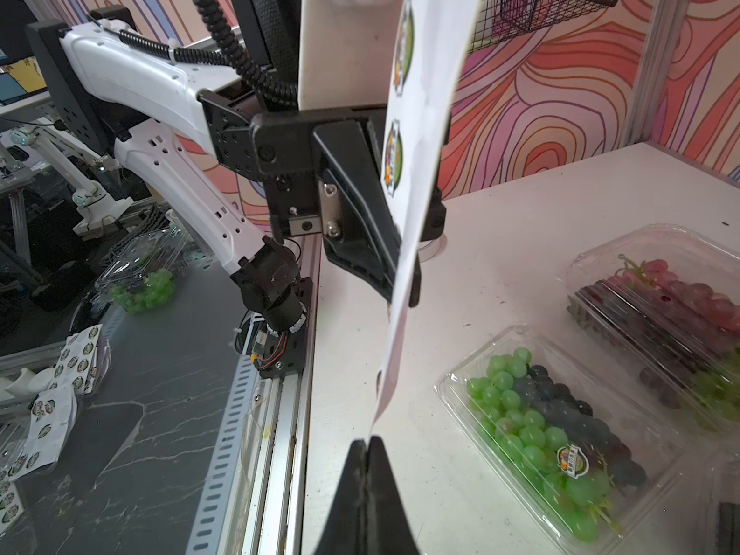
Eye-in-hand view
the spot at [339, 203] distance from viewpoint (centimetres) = 15.4
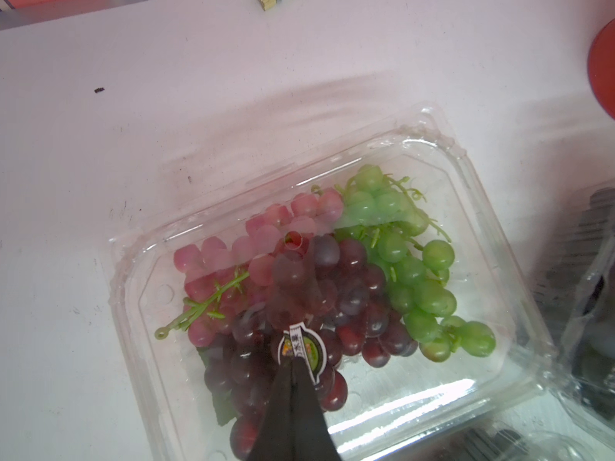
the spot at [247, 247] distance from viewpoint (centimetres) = 17.0
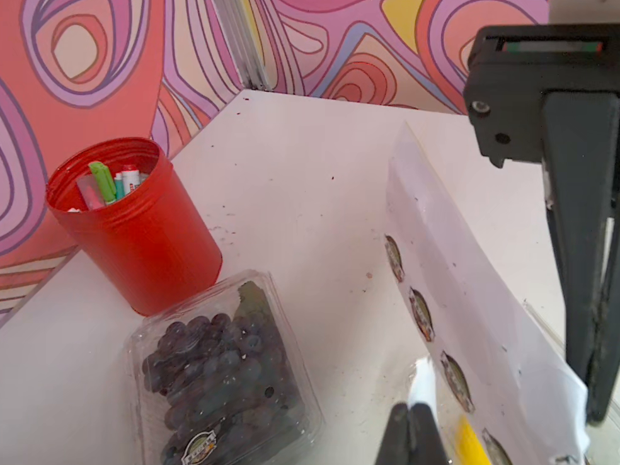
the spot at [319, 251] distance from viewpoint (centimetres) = 53.2
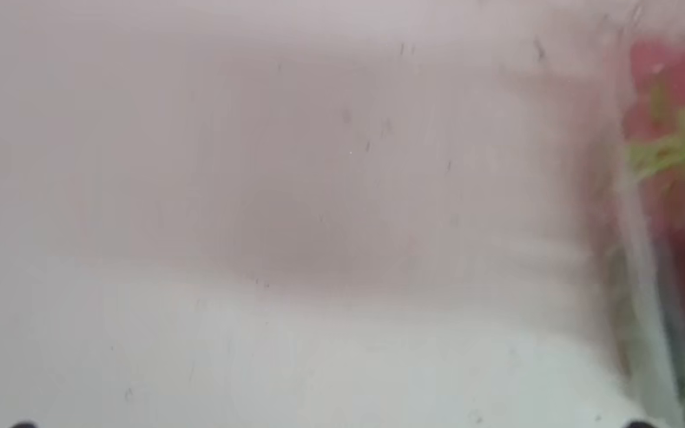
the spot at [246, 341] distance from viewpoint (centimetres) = 22.7
